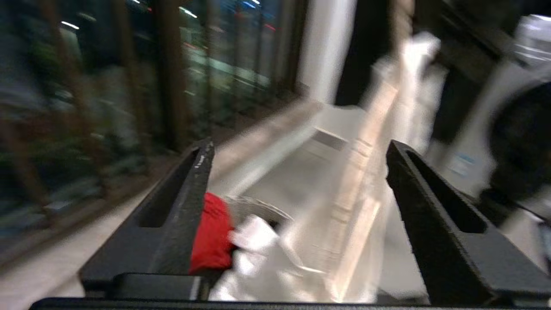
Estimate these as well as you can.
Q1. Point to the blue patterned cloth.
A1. Not in view

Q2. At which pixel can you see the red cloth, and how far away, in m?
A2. 211,233, 0.613 metres

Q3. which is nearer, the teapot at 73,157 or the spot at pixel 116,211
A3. No teapot in this image

